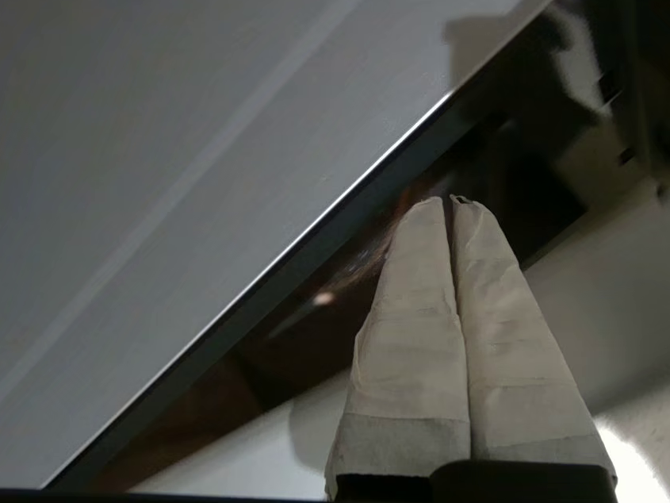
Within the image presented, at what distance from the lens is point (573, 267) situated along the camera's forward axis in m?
0.34

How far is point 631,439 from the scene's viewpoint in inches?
12.65

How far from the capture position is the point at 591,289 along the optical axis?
33.6 centimetres

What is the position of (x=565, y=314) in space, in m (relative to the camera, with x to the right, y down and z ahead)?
(0.162, 0.045, 0.344)

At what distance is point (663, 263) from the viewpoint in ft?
1.02

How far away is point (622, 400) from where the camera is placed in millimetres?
326

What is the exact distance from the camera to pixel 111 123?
0.600ft

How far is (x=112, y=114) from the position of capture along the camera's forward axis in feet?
0.60

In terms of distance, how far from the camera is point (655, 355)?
315 mm

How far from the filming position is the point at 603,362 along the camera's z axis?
1.090ft
